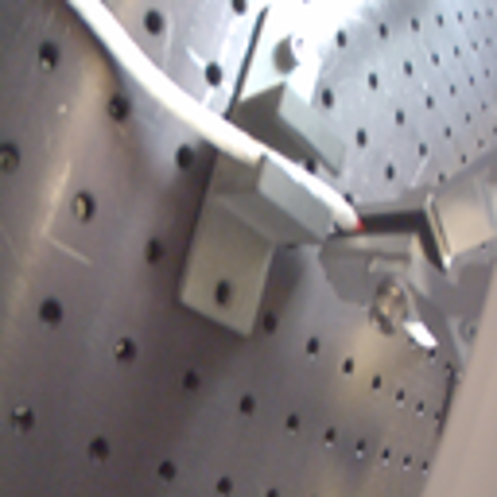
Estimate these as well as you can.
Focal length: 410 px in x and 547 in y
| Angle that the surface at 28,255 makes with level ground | 0 degrees |
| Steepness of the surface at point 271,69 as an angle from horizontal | 1 degree |
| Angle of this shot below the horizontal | 54 degrees |
